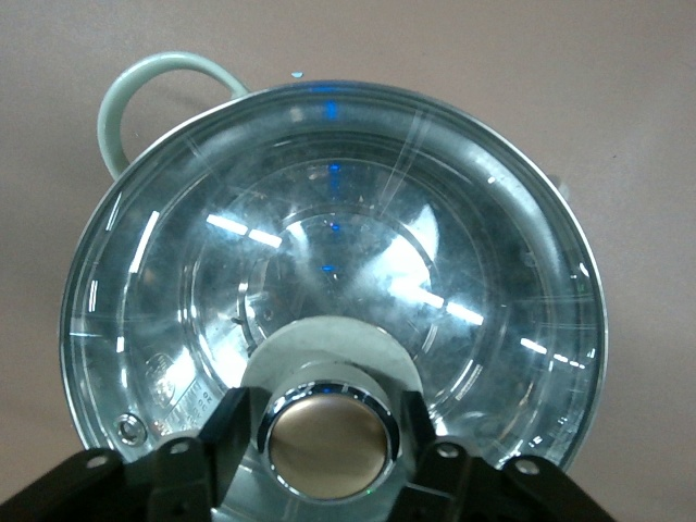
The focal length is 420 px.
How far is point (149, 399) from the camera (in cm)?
20.5
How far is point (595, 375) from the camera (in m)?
0.186
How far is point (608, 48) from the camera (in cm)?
28.8
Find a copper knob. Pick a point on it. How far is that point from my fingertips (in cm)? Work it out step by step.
Where the fingertips would meet: at (325, 425), depth: about 16.4 cm
Copper knob: at (330, 442), depth: about 13.1 cm
Ahead = object depth - fingertip depth = 13.1 - 16.4 = -3.3 cm
Right of the fingertips: about 0.4 cm
Down from the fingertips: about -0.7 cm
Total distance = sqrt(ahead^2 + right^2 + down^2) = sqrt((-3.3)^2 + 0.4^2 + (-0.7)^2) = 3.4 cm
